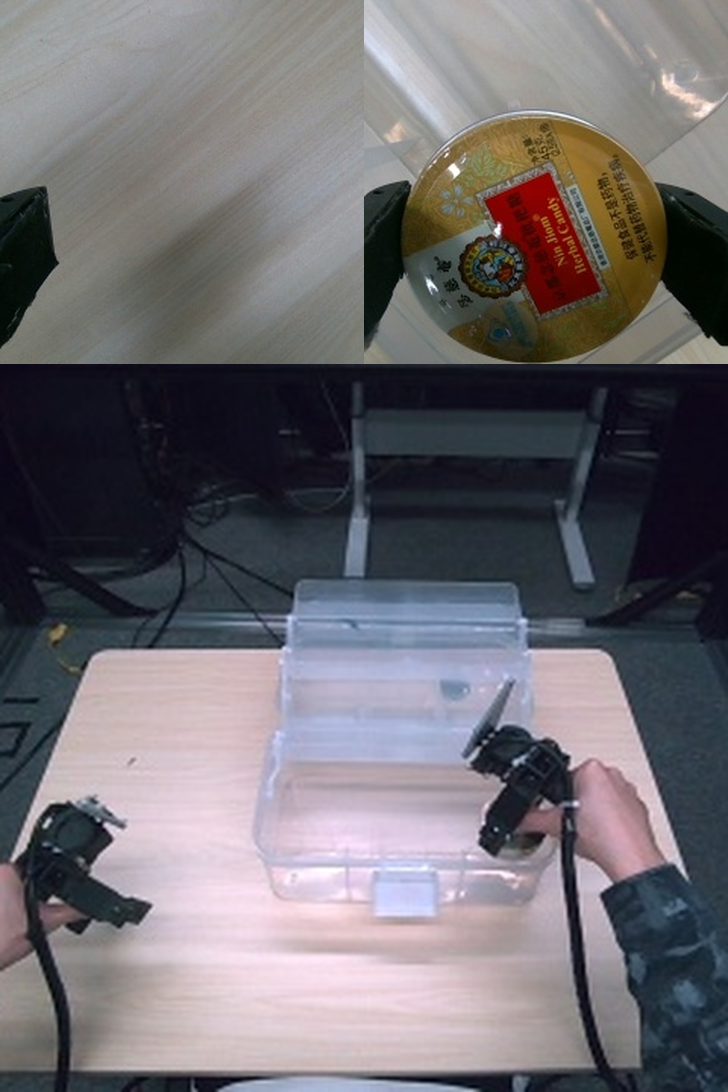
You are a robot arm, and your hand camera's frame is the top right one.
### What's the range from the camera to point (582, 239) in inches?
3.0 in, roughly.

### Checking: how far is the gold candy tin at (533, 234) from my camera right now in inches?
2.9 in from the camera.

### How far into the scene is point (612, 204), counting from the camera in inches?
3.0 in or so.

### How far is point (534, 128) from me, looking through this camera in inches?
It's about 2.7 in away.

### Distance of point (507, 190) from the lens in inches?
2.8 in.

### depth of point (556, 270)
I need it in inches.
It's roughly 3.0 in from the lens.

